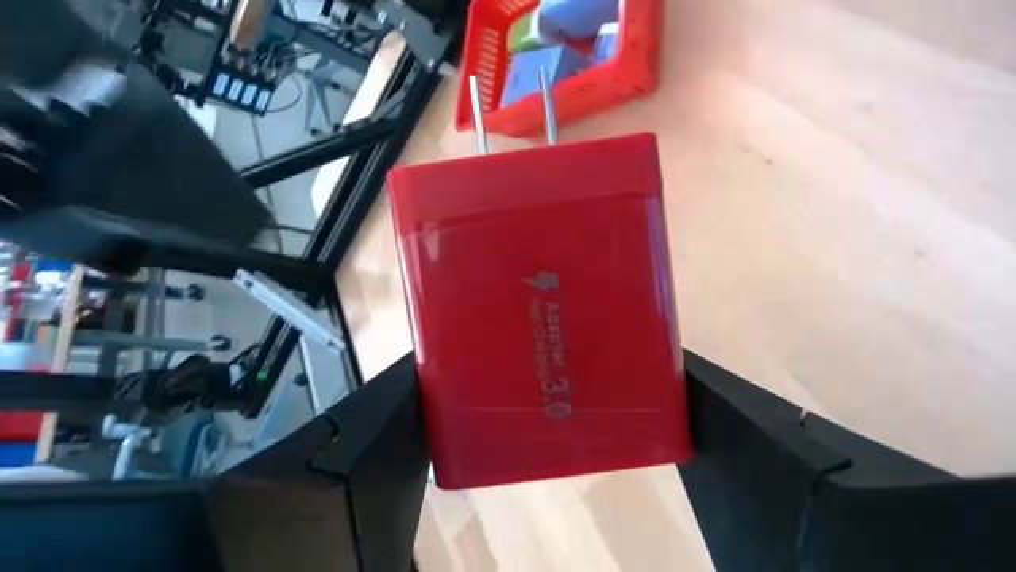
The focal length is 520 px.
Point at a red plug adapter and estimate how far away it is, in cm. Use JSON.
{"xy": [540, 302], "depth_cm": 8.5}
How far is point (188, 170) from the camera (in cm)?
13.9
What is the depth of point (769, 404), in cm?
7.6
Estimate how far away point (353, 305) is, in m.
0.601
